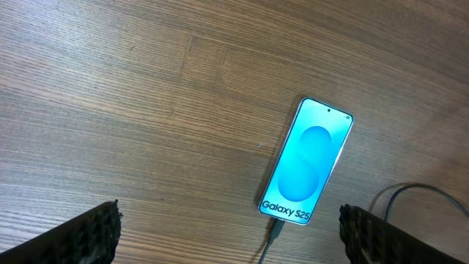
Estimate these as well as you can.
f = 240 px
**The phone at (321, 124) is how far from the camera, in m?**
0.273 m

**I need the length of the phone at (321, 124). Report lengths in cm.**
14.6 cm

